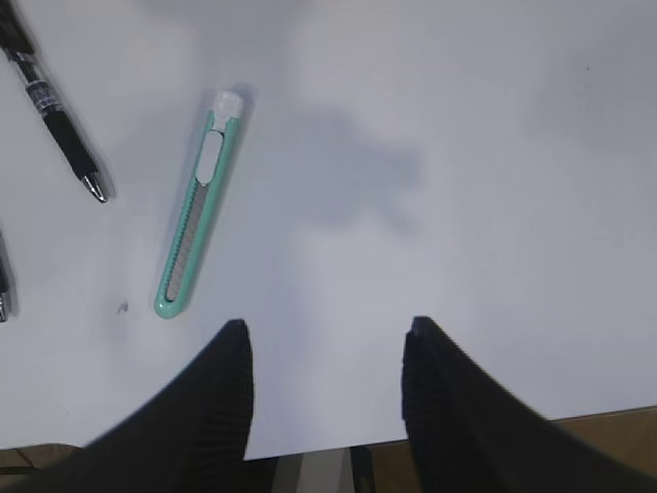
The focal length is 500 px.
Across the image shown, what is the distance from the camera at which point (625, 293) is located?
27.4 centimetres

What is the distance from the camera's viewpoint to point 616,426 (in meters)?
1.15

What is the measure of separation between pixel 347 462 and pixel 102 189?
74.2cm

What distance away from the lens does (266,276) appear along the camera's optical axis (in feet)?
0.93

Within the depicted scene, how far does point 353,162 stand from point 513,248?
0.10 meters

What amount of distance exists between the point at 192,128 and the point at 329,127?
76 mm

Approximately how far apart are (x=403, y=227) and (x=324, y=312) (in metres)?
0.07

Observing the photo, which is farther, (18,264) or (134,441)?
(18,264)

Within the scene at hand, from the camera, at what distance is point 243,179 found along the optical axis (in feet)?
0.92

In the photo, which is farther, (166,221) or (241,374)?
(166,221)

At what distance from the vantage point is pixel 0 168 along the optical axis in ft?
0.94

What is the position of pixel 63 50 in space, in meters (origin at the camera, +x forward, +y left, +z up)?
(0.281, 0.148, 0.097)

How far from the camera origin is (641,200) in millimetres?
271

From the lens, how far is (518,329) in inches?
10.94

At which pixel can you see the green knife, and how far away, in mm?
[201, 205], 272 mm

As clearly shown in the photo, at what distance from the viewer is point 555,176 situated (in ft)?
0.89

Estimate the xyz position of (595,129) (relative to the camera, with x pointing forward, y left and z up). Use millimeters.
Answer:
(270, -141, 52)

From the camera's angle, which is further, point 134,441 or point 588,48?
point 588,48
